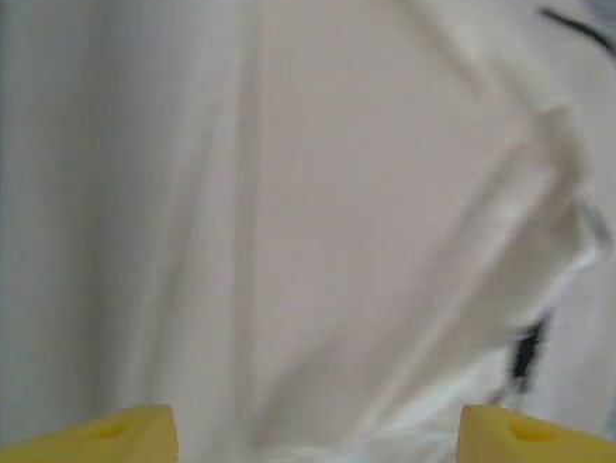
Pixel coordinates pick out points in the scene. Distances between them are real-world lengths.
Please estimate how far pixel (x=612, y=161) lies from pixel (x=4, y=417). 37.8 cm
Please determine how far apart pixel (x=467, y=18) and pixel (x=124, y=107) are. 13.0 cm
How far back from pixel (x=42, y=214) is pixel (x=334, y=130) along the optical axis? 3.5 cm
Estimate the camera's range to pixel (x=612, y=161). 37.3 cm
What's the as-the-crow-flies distance from pixel (x=334, y=130) to pixel (x=68, y=92)? 8.7 cm
pixel (x=4, y=417) further than 7 cm from cam
(yes/no) yes
Work out which of pixel (x=467, y=18) and pixel (x=68, y=92) is closer to the camera. pixel (x=68, y=92)
